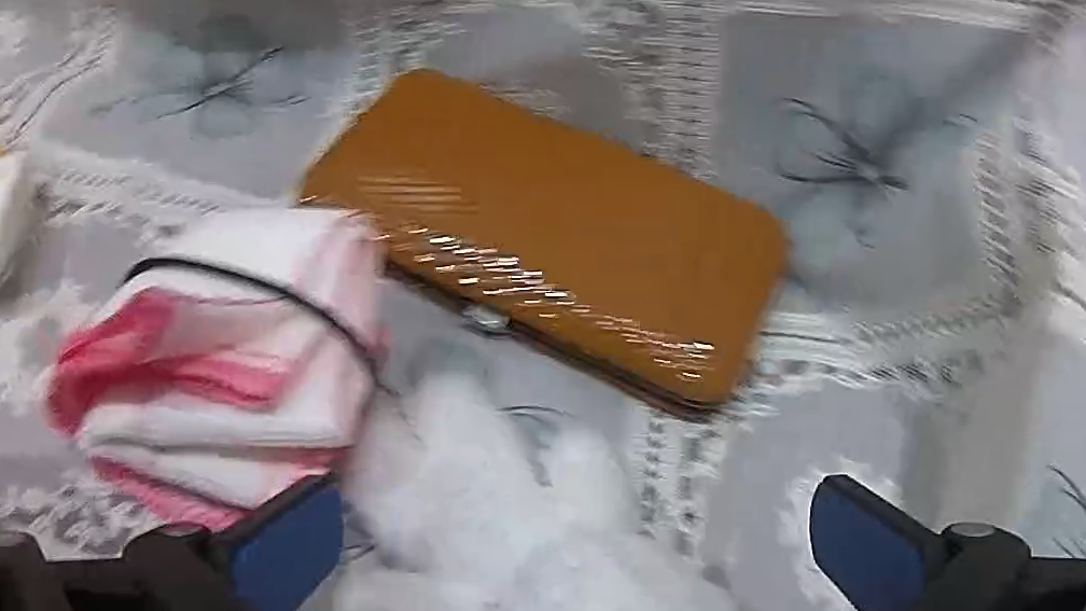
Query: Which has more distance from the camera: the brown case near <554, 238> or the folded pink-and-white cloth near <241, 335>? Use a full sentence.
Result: Comparing the brown case near <554, 238> and the folded pink-and-white cloth near <241, 335>, the more distant object is the brown case.
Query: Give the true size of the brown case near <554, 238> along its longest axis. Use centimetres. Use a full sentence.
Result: Taking its longest dimension, the brown case near <554, 238> measures about 14.9 centimetres.
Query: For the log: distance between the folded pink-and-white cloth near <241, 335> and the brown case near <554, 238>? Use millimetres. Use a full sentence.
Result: In the real scene, the folded pink-and-white cloth near <241, 335> and the brown case near <554, 238> are separated by 105 millimetres, point to point.
